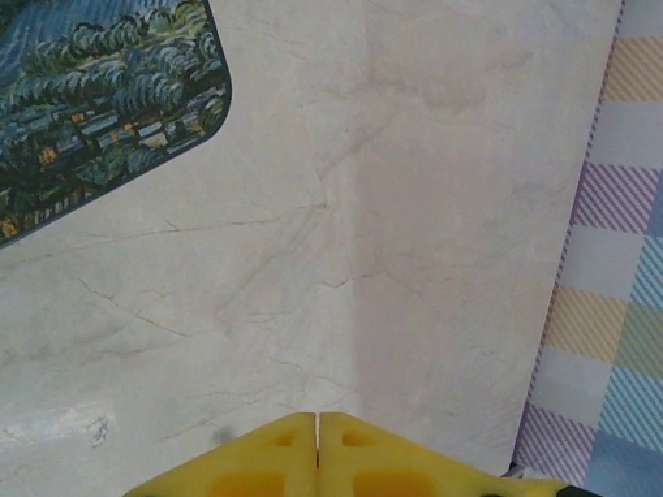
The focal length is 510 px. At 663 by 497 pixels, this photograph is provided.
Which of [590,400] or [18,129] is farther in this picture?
[590,400]

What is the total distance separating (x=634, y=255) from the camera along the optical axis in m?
0.679

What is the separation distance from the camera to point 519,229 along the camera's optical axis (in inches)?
21.07

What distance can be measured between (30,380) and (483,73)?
1.219 ft

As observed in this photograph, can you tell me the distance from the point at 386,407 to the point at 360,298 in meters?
0.109

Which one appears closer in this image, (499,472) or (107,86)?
(107,86)

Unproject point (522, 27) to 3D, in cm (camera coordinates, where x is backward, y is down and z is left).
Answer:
(-44.5, -19.1, -16.6)

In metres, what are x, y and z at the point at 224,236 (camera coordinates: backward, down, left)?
(-0.240, -0.006, 0.050)

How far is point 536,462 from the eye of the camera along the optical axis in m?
0.725

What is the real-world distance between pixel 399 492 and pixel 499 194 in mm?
439

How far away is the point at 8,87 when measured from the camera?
9.6cm

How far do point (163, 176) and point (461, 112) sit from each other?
10.18 inches

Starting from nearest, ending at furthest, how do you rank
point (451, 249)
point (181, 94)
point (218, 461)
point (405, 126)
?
point (218, 461), point (181, 94), point (405, 126), point (451, 249)

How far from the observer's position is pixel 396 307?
1.228 ft

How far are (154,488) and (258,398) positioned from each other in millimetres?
223

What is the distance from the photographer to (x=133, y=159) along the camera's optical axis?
0.392 feet

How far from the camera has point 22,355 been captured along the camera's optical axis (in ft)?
0.589

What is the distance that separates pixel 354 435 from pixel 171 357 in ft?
0.554

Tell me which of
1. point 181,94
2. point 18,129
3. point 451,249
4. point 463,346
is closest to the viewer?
point 18,129

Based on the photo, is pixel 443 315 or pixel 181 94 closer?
pixel 181 94

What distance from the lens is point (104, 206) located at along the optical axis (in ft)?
0.630

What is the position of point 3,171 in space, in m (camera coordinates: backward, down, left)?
(-0.098, -0.015, 0.065)

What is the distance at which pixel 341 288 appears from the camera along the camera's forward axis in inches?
12.57
